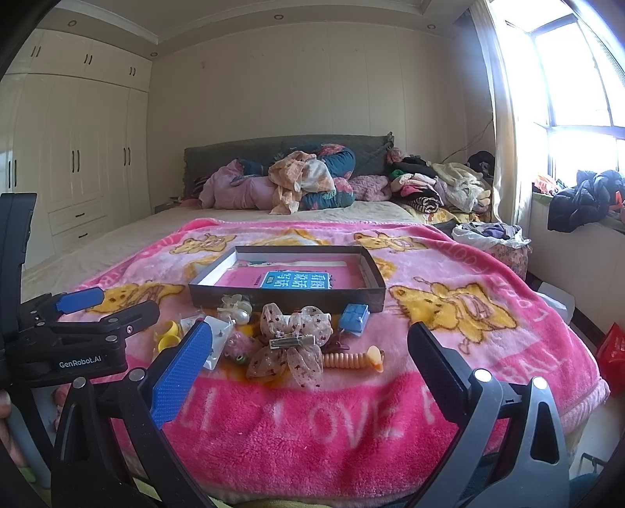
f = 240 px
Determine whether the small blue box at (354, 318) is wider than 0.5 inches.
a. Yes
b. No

a.

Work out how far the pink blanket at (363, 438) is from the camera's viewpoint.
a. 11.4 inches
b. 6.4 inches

b.

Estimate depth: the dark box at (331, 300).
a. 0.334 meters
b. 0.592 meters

a.

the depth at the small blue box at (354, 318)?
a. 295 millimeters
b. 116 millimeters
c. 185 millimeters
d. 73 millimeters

a.

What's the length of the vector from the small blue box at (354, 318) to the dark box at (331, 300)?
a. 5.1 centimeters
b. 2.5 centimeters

a.

